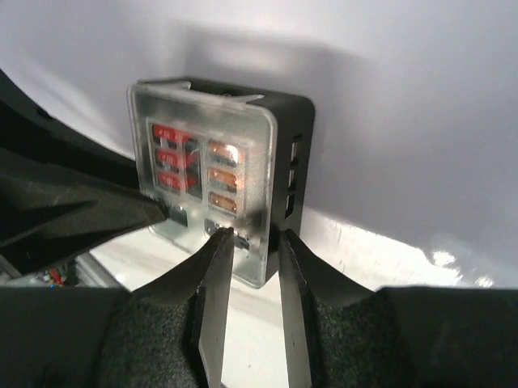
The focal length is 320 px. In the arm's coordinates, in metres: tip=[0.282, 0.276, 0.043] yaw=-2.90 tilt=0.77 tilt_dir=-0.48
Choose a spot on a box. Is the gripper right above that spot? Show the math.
Box: pixel (290, 121)
Where the gripper would land: (249, 234)
Error right in the image ~ 0.017 m
Error up in the image ~ 0.052 m
Image right, in the arm's axes = (cos(yaw), sin(yaw)) = (cos(-2.90), sin(-2.90)) = (-0.971, -0.239)
Image up, in the arm's axes = (-sin(yaw), cos(yaw)) = (0.239, -0.971)
Move = error right * image right + error up * image up = 0.017 * (-0.971, -0.239) + 0.052 * (0.239, -0.971) = (-0.004, -0.055) m
Target = tip + move = (0.282, 0.276) + (-0.004, -0.055) = (0.278, 0.221) m
Length of the move = sqrt((-0.004)**2 + (-0.055)**2) = 0.055 m
Lined up (within 0.02 m)? 0.055 >= 0.02, so no
